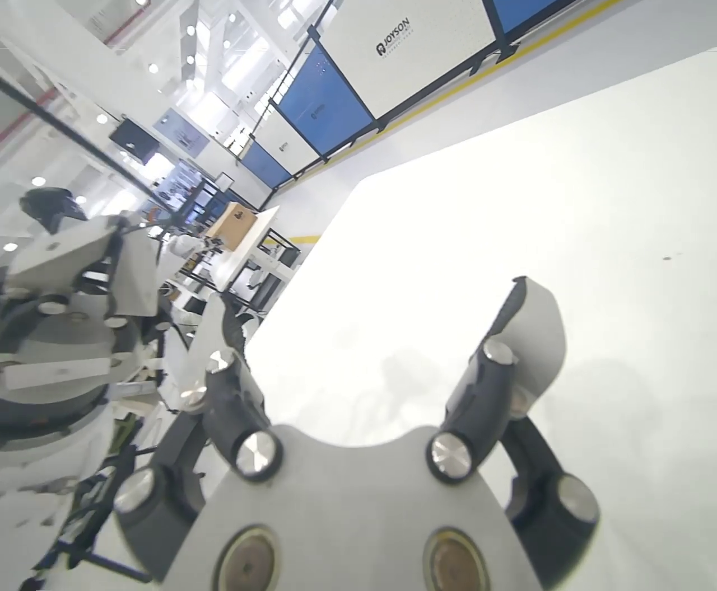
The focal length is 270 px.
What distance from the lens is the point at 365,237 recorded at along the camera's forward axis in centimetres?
47.6

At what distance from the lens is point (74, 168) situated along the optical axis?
396.0cm

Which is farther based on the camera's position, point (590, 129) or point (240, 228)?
point (240, 228)

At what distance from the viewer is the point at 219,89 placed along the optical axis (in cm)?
427.7

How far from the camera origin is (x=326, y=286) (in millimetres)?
476

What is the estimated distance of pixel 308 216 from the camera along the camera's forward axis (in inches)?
118.24

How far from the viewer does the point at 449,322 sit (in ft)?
0.849

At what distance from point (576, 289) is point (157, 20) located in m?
5.648

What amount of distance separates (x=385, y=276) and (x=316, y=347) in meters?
0.151

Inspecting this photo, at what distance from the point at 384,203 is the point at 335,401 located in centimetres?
35.8

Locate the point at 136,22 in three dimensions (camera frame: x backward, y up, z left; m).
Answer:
(-3.306, 3.457, 3.057)

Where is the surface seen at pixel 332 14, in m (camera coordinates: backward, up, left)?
(-2.129, 2.252, 0.267)

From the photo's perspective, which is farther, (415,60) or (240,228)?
(415,60)

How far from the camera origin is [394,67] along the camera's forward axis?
2.198 m

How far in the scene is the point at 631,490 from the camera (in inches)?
5.14

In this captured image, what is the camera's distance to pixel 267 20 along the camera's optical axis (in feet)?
13.046

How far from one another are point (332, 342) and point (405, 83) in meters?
2.694

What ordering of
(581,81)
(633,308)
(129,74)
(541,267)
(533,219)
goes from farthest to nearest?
(129,74) > (581,81) > (533,219) > (541,267) > (633,308)

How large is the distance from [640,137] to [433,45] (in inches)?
93.88

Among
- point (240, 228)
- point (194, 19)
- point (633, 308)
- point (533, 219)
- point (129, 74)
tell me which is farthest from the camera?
point (194, 19)

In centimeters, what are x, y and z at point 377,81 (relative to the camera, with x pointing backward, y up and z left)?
(-237.7, 186.7, -13.5)

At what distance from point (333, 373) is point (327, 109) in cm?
339.5

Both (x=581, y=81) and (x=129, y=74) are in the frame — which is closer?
(x=581, y=81)
